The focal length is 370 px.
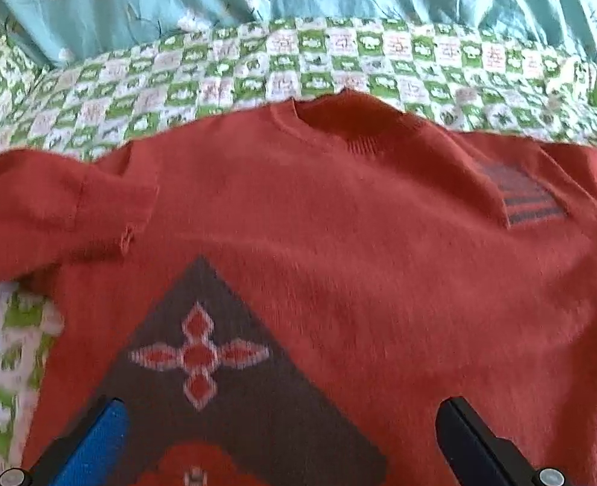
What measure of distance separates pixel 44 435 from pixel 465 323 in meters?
0.247

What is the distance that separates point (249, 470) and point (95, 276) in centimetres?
15.2

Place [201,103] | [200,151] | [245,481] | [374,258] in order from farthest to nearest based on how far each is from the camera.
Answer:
[201,103], [200,151], [374,258], [245,481]

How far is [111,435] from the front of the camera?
0.282 feet

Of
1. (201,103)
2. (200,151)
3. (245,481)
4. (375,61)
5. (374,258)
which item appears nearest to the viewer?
(245,481)

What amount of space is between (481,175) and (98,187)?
0.320 m

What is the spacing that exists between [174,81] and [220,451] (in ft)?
1.396

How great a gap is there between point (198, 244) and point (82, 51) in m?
0.495

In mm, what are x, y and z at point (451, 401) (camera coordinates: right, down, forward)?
(45, 44, 94)

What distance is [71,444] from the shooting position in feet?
0.227

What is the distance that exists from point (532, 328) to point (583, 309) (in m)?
0.057

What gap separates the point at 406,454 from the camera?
0.148 m

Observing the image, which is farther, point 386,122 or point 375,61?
point 375,61

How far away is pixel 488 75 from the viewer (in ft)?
1.578

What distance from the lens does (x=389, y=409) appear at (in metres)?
0.166

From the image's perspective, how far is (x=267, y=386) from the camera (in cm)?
17.4

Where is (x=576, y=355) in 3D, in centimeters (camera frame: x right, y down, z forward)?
(18.4, 6.6, 18.6)

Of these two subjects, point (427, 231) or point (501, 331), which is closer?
point (501, 331)

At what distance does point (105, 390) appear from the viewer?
16.4 centimetres

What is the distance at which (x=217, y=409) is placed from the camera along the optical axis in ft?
0.537

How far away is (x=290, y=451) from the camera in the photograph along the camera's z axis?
5.88 inches

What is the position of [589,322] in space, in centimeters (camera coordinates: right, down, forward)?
(20.8, 4.8, 20.1)

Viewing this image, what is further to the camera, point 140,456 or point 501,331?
point 501,331
